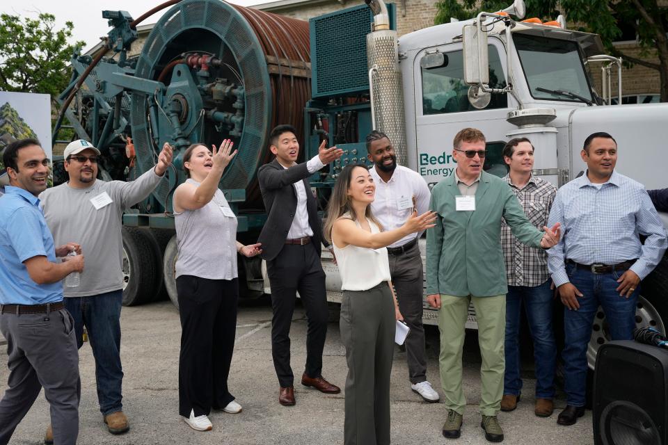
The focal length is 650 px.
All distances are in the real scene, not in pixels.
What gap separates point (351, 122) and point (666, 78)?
8078mm

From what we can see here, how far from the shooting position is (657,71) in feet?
49.0

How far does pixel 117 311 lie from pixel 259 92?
321cm

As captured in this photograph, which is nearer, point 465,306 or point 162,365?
point 465,306

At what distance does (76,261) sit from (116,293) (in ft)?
2.74

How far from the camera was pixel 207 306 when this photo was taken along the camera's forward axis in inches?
160

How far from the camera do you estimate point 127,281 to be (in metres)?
8.09

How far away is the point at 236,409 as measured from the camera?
4.38 metres

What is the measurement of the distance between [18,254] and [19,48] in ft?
75.7

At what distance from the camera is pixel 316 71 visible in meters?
6.27

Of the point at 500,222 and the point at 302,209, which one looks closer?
the point at 500,222

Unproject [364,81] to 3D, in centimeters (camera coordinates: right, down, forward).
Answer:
(28, -128, 582)

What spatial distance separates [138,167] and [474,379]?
5.06 meters

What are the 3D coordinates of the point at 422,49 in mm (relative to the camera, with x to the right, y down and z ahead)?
(744, -1456, 5422)

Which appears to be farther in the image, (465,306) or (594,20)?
(594,20)

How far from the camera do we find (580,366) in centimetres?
407

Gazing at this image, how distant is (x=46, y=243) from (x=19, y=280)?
0.22m

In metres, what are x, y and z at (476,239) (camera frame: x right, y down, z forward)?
(0.85, 0.10, 3.85)

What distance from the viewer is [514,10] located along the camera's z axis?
522 centimetres

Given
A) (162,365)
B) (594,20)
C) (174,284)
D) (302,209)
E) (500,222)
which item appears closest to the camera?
(500,222)

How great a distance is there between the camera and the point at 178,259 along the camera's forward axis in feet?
13.7

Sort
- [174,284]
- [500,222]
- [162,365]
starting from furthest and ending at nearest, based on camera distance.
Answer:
[174,284], [162,365], [500,222]

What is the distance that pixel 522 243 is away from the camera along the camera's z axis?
4.00 meters
